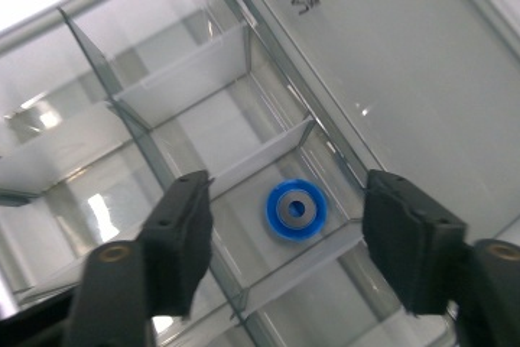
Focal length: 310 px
What's the actual width across the blue disc?
Answer: Approx. 0.028 metres.
